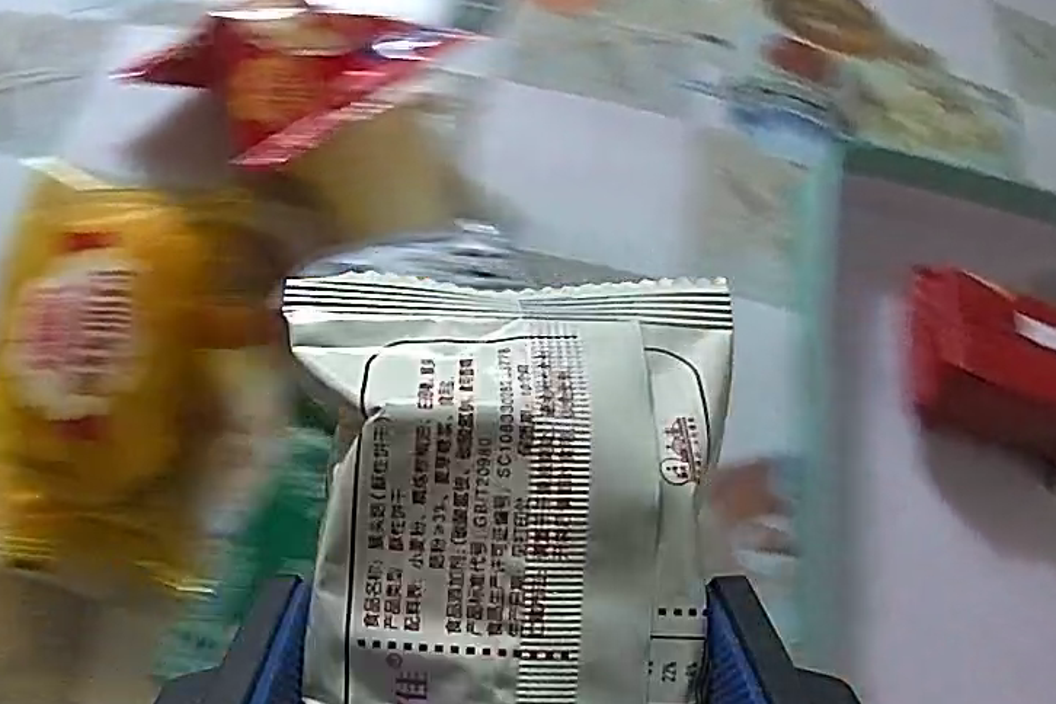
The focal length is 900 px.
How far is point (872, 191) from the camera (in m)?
0.258
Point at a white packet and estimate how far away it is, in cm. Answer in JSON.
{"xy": [505, 626], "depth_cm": 10.4}
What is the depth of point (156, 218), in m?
0.206
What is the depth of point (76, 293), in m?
0.194
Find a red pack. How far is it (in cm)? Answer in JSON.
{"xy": [1007, 370], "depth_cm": 22.1}
